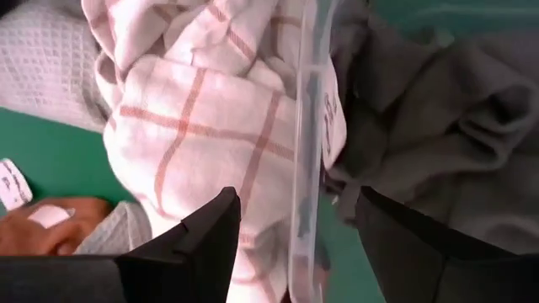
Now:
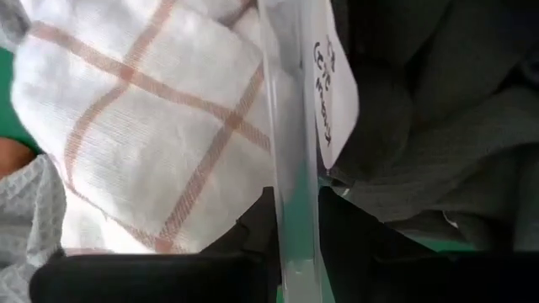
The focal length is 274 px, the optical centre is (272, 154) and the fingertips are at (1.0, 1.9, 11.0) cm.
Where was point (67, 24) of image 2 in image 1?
[141, 103]
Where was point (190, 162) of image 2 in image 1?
[238, 177]
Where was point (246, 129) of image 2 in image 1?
[271, 146]
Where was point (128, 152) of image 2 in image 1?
[196, 179]
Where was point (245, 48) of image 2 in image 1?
[258, 89]
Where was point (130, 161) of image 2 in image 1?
[199, 184]
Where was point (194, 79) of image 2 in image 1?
[229, 119]
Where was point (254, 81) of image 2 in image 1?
[271, 111]
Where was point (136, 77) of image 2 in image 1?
[190, 126]
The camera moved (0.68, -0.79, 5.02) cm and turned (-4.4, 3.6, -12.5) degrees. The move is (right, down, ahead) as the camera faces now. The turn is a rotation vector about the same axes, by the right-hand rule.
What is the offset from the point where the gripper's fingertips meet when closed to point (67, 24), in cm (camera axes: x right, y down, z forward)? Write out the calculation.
Match in image 1: (141, 103)
Lens distortion: small
Without the rotation = (141, 103) rotated by (4.4, -3.6, 12.5) degrees = (134, 48)
Shift in x = 134 - 67 = 67 px
Pixels from centre = 134 - 272 = -138 px
Depth = (focal length · move right - pixels from centre · move ahead) / shift = (274 · 0.68 - (-138) · 5.02) / 67 = (186.32 - (-692.76)) / 67 = 879.08 / 67 = 13.1 cm
Right of the camera = (x - centre x) · depth / focal length = (67 - 272) · 13.1 / 274 = -9.8 cm
Down from the camera = (y - centre y) · depth / focal length = (24 - 154) · 13.1 / 274 = -6.2 cm
Offset = (right, down, depth) - fingertips = (-9.8, -6.2, 13.1) - (1.0, 1.9, 11.0) = (-10.8, -8.1, 2.1) cm
Between the fingers? no
